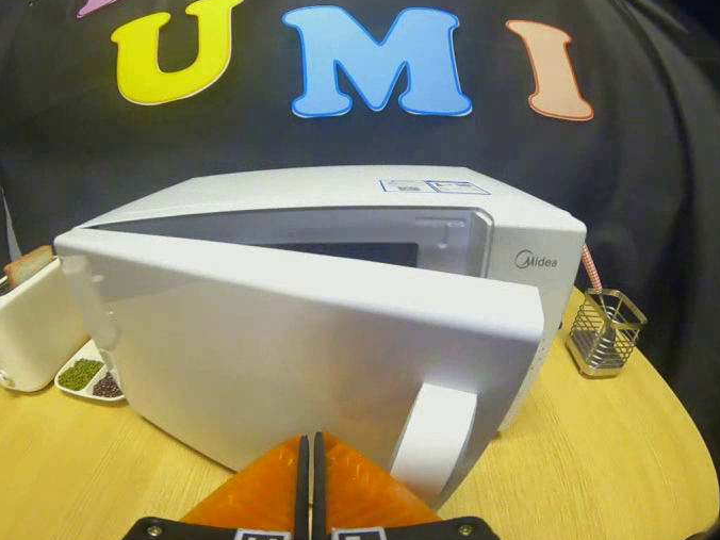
Operator: am i right that the toaster near <22, 329> is further from camera than the point at <430, 388>
Robot: Yes.
Operator: Work out how far the point at <205, 491> is from the camera's viewpoint. Give it in cm.
Robot: It's roughly 22.0 cm from the lens.
Operator: If you measured straight from the point at <430, 388> to the toaster near <22, 329> with a ruler, what would you get in cm?
Robot: About 51.1 cm, straight-line.
Operator: how far away is the point at <340, 281> from the camera in this shot
Give it in cm.
Robot: It's roughly 12.5 cm from the lens.
Operator: Find the distance between the point at <232, 46> and the camera. Give it in cm.
Robot: It's roughly 51.8 cm from the lens.
Operator: Which object has the greater depth, the point at <345, 86> or the point at <308, 517>?
Robot: The point at <345, 86> is further.
Operator: How far is the point at <514, 258> from me, looking through this camera in cm?
Robot: Roughly 20.8 cm from the viewpoint.
